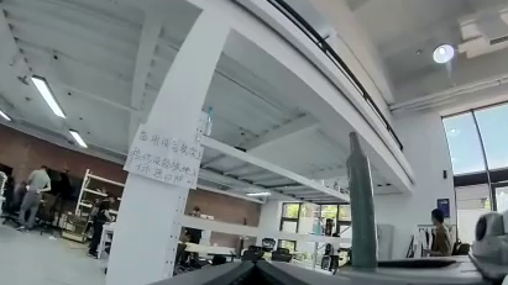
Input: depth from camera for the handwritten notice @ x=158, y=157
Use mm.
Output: 700 millimetres
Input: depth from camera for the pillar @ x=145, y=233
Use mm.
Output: 640 millimetres
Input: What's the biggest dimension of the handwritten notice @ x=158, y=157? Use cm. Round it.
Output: 29 centimetres
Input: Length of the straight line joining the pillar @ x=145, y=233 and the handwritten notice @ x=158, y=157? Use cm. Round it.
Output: 31 centimetres
